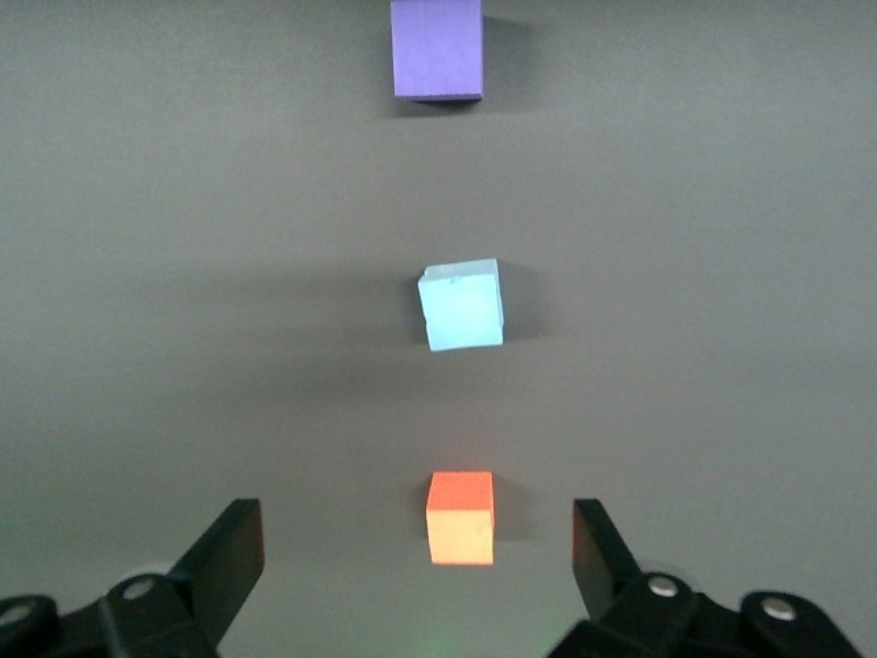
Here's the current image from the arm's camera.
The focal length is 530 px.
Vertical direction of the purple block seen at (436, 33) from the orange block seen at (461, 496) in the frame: up
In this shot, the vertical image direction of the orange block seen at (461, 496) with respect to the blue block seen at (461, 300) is down.
